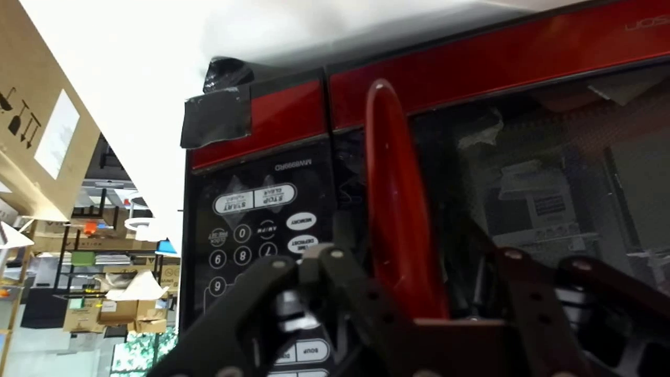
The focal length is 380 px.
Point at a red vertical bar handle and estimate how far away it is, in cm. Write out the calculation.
Pixel: (393, 193)
Endpoints: (368, 207), (425, 196)
Size in the image = sqrt((425 - 368)^2 + (207 - 196)^2) = 58 px
Real size ≈ 2.5 cm
Depth = focal length * real size / size in the image = 380 * 2.5 / 58 = 16.4 cm
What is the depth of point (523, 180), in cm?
19.4
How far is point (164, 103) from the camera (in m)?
0.31
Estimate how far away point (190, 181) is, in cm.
24.1
